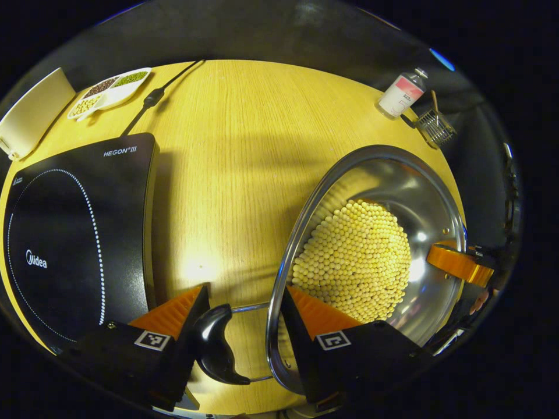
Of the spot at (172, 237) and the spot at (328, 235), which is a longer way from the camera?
The spot at (328, 235)
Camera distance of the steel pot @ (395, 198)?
~19.4 centimeters
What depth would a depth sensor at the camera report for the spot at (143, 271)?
~9.2 centimeters
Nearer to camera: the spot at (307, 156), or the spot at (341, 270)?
The spot at (341, 270)
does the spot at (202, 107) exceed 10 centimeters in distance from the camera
Yep
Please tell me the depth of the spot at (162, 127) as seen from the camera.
~16.8 centimeters
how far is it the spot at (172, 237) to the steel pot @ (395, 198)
~24.5 centimeters
